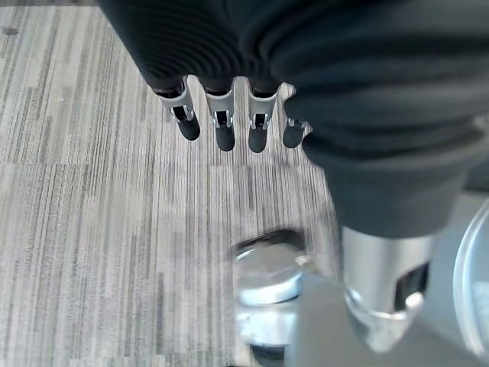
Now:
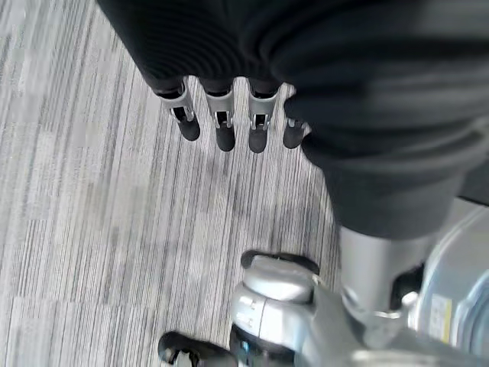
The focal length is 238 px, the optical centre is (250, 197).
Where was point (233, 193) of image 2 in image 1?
[263, 224]
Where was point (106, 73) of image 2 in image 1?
[137, 138]
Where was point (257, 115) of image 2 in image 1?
on the gripper
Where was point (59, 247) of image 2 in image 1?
[109, 301]
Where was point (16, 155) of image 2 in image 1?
[64, 221]
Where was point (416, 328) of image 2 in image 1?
[470, 317]
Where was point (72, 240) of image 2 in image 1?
[121, 293]
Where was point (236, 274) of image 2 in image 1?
hidden
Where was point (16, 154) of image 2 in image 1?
[64, 219]
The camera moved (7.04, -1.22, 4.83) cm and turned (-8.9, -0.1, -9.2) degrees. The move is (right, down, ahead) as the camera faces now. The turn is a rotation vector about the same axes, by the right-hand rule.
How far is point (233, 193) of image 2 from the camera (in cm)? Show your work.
Match in image 1: (263, 224)
Lens distortion: small
Corrected for the turn = (263, 224) rotated by (8.9, 0.1, 9.2) degrees = (262, 189)
Disparity in x = 262 - 233 = 29 px
Pixels from centre = 262 - 250 = 12 px
Depth = (focal length * move right - pixels from centre * move ahead) / disparity = (238 * 7.04 - 12 * 4.83) / 29 = (1675.52 - 57.96) / 29 = 1617.56 / 29 = 55.8 cm
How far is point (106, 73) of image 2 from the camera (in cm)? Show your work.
Match in image 1: (137, 138)
Lens distortion: small
Corrected for the turn = (137, 138) rotated by (8.9, 0.1, 9.2) degrees = (145, 78)
Disparity in x = 145 - 106 = 39 px
Pixels from centre = 145 - 250 = -105 px
Depth = (focal length * move right - pixels from centre * move ahead) / disparity = (238 * 7.04 - (-105) * 4.83) / 39 = (1675.52 - (-507.15)) / 39 = 2182.67 / 39 = 56.0 cm
